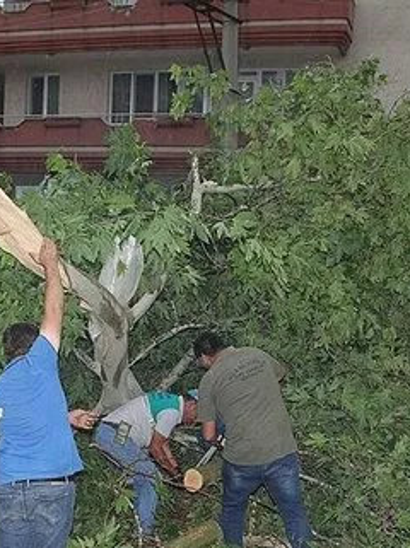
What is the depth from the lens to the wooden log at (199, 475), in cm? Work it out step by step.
Edge pixels: (182, 484), (221, 469)
True size across the view ≈ 26.1 cm
Apparent size = √((221 - 182)² + (484 - 469)²) = 42 px
Focal length ≈ 860 px
Depth = focal length · true size / apparent size = 860 · 26.1 / 42 = 534.4 cm
